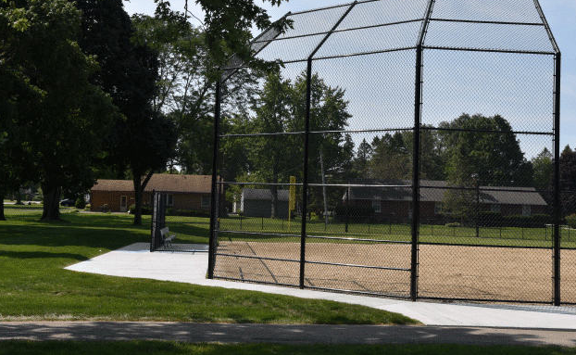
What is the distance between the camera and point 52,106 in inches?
950

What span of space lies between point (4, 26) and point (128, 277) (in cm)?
1488

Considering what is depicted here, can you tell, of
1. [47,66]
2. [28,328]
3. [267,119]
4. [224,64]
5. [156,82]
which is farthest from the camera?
[156,82]

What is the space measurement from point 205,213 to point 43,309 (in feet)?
131

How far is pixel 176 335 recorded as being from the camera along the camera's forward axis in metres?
7.51

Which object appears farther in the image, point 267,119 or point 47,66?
point 47,66

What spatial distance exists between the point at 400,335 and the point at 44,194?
31.4 m

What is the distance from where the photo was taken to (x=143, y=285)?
1184 cm

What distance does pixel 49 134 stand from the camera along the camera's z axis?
81.8 ft

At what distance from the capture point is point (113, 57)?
104 feet

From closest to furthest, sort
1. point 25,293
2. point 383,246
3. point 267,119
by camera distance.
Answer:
1. point 25,293
2. point 267,119
3. point 383,246

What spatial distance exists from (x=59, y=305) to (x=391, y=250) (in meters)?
17.6

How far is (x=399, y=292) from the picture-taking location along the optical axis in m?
11.6

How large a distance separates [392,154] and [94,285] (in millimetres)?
6644

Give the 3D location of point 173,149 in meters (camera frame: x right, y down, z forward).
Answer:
(-6.66, -1.63, 34.66)

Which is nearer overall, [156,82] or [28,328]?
[28,328]

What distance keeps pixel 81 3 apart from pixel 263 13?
23.2m

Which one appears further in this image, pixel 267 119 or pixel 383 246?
pixel 383 246

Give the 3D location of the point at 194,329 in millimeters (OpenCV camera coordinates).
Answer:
(-1244, 2015, 7939)

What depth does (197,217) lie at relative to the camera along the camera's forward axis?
4454 centimetres

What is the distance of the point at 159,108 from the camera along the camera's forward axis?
43990mm

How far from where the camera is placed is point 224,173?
1482 centimetres

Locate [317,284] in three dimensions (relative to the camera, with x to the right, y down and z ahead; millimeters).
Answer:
(642, 2324, 12933)
